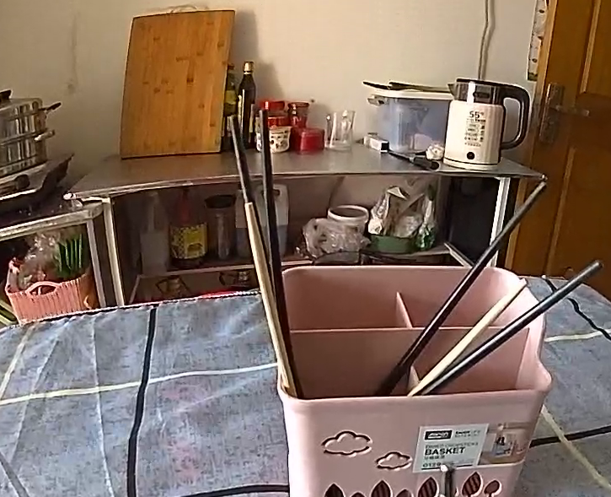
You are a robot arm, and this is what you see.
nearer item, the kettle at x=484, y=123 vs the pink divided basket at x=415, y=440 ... the pink divided basket
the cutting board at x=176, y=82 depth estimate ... 1442 millimeters
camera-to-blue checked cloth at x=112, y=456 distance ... 349 millimeters
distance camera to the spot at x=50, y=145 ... 1469 millimeters
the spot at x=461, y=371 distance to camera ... 229 millimeters
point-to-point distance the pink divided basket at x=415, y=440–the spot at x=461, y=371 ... 50 millimeters
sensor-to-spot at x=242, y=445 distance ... 355 millimeters
